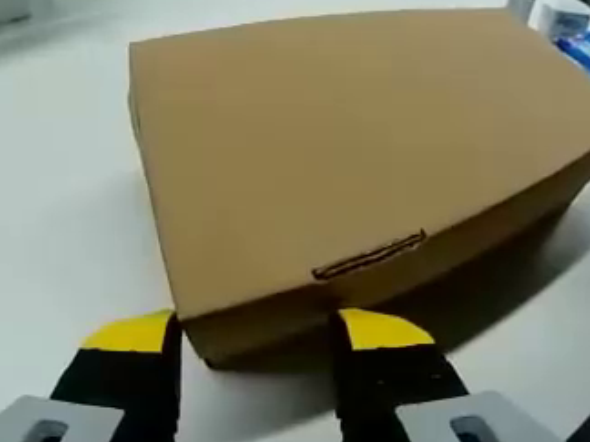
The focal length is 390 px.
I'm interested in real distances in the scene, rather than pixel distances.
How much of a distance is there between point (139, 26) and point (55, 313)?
32.7 centimetres

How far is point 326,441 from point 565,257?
0.661 feet

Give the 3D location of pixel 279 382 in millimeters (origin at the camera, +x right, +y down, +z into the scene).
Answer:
(-6, 80, 177)

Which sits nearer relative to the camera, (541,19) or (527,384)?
(527,384)

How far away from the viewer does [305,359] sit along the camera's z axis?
0.609ft

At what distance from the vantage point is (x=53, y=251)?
0.199m

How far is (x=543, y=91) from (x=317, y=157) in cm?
14.9

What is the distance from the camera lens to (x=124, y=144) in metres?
0.255

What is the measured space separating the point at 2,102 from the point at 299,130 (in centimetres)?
30.9

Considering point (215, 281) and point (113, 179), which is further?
point (113, 179)

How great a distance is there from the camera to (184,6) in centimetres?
39.3

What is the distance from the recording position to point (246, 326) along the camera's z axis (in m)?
0.119

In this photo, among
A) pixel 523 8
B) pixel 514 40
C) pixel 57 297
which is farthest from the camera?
pixel 523 8

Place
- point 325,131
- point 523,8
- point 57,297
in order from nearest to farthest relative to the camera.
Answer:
point 325,131
point 57,297
point 523,8

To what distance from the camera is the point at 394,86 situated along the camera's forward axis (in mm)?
161

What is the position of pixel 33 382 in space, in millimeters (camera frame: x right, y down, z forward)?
(-130, 93, 154)

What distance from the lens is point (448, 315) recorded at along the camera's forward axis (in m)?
0.203

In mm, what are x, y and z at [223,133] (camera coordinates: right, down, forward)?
(-26, -32, 136)

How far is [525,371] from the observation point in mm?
182

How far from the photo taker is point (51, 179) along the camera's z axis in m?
0.229

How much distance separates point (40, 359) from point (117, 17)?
1.275 ft

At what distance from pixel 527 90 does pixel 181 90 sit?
0.590 feet

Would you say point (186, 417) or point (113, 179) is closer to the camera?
point (186, 417)
